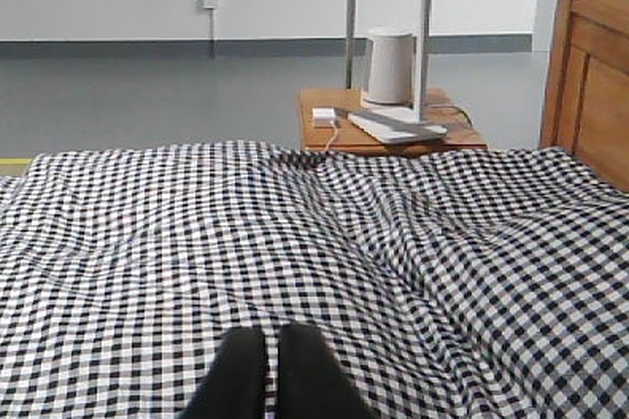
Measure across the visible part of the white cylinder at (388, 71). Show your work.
Actual size ≈ 18.5 cm
Opposite edges: (387, 105), (390, 29)
Size in the image = sqrt((390 - 387)^2 + (105 - 29)^2) = 76 px
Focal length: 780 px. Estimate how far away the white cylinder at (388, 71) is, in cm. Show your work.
Depth = focal length * actual size / size in the image = 780 * 18.5 / 76 = 189.9 cm
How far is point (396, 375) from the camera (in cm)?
81.1
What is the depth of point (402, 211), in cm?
119.9
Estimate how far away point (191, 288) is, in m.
0.933
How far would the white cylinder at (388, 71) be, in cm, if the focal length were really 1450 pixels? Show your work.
Depth = focal length * actual size / size in the image = 1450 * 18.5 / 76 = 353.0 cm
